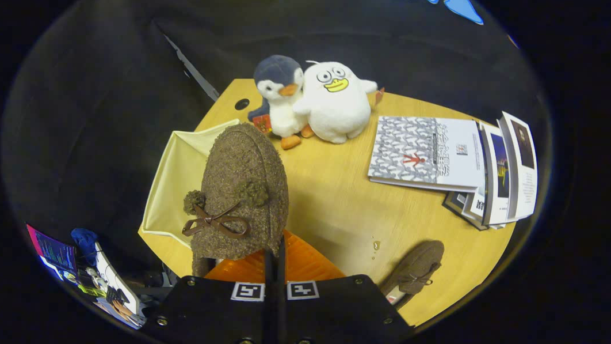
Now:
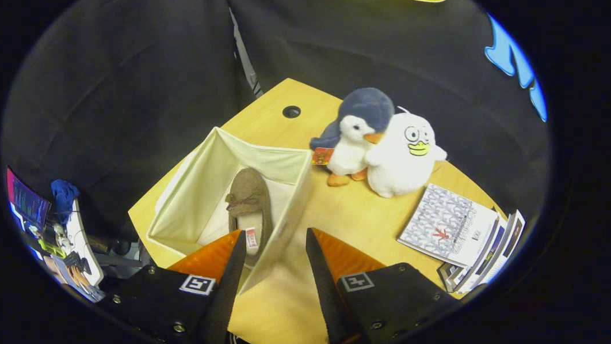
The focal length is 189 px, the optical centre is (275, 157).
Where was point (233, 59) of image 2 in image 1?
[187, 79]
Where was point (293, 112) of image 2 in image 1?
[244, 104]
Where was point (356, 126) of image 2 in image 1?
[268, 87]
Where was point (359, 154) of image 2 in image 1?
[289, 110]
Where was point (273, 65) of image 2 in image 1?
[217, 71]
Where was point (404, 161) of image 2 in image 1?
[329, 100]
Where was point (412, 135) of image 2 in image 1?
[325, 77]
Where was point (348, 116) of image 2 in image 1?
[259, 83]
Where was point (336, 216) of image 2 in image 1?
[300, 174]
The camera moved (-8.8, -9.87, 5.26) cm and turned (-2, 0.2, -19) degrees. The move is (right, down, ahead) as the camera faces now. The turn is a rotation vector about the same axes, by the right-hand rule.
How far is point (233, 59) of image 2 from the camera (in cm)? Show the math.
Match in image 1: (187, 79)
Lens distortion: too large to triangulate
Depth by eye ≈ 75.6 cm
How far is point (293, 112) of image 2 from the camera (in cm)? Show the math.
Match in image 1: (244, 104)
Lens distortion: too large to triangulate
Depth by eye ≈ 56.2 cm
